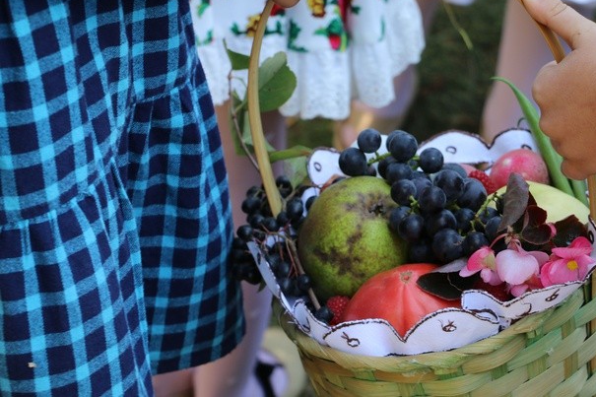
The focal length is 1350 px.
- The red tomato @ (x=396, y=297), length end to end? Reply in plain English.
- Estimated 8.3 centimetres.
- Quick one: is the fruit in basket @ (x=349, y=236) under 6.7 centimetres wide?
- No.
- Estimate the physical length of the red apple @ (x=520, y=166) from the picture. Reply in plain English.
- Looks like 4.7 centimetres.
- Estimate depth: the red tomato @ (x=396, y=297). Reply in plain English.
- The red tomato @ (x=396, y=297) sits about 98.4 centimetres away.
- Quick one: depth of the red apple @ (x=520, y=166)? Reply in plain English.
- Maybe 111.9 centimetres.
